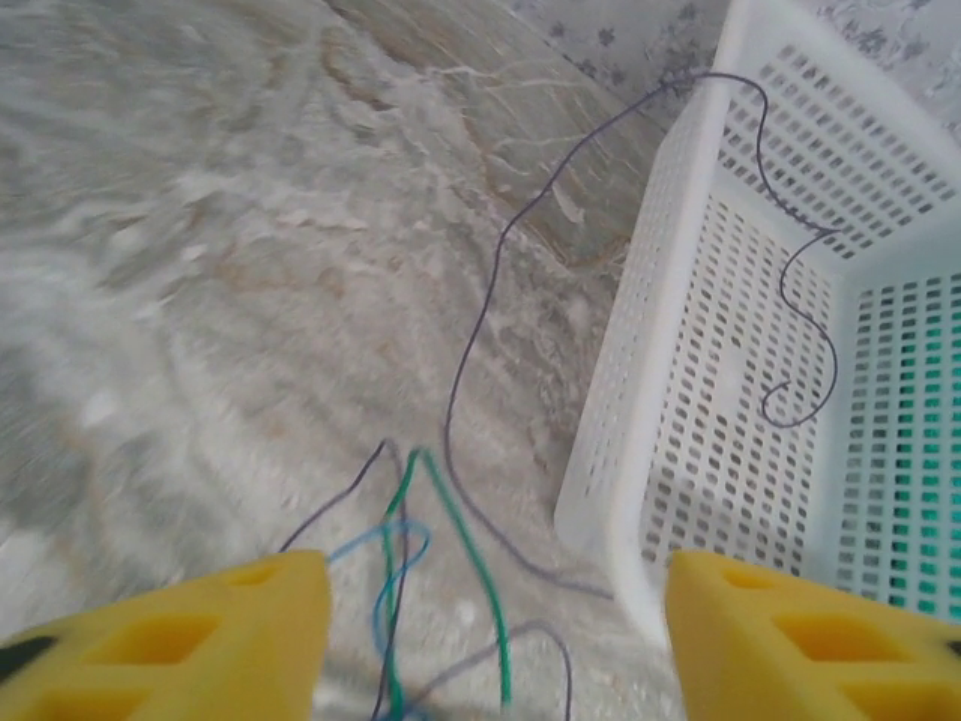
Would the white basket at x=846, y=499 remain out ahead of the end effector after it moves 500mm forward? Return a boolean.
false
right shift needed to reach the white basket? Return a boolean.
true
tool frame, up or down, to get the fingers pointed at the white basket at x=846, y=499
down
